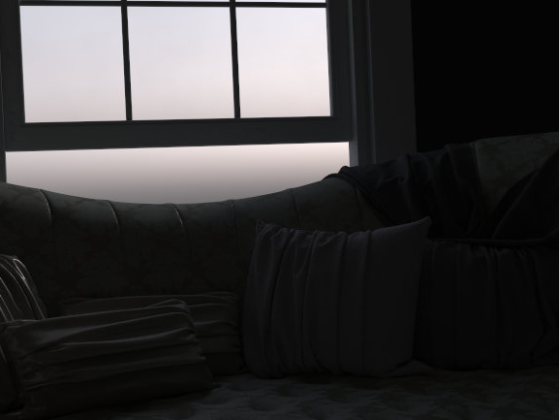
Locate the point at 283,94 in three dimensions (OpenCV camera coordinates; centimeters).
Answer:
(1, -46, 345)

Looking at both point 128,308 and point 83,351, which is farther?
point 128,308

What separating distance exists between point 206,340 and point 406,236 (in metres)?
0.65

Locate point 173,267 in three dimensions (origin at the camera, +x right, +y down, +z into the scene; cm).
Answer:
(-33, 18, 264)

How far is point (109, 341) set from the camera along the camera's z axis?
211 centimetres

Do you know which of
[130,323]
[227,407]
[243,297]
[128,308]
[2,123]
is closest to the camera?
[227,407]

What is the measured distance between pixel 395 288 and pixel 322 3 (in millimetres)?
1500

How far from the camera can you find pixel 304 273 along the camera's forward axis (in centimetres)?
247

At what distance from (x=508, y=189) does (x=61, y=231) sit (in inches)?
54.8

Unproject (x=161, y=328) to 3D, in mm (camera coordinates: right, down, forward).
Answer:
(-313, 313, 2260)

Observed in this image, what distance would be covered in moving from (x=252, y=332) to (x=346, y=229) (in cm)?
49

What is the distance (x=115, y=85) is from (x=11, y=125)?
42 centimetres

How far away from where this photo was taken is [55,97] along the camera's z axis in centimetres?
320

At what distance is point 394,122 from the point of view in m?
3.46

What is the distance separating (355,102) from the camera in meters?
3.45

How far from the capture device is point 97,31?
3.24m

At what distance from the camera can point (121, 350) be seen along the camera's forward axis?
2116mm

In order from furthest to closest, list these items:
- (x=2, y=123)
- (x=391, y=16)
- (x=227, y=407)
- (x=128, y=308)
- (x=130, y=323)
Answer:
1. (x=391, y=16)
2. (x=2, y=123)
3. (x=128, y=308)
4. (x=130, y=323)
5. (x=227, y=407)

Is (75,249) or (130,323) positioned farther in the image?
(75,249)

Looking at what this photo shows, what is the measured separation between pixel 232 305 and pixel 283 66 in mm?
1240

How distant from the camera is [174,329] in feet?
7.48

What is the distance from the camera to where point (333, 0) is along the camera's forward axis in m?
3.48

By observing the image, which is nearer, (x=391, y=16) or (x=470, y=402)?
(x=470, y=402)
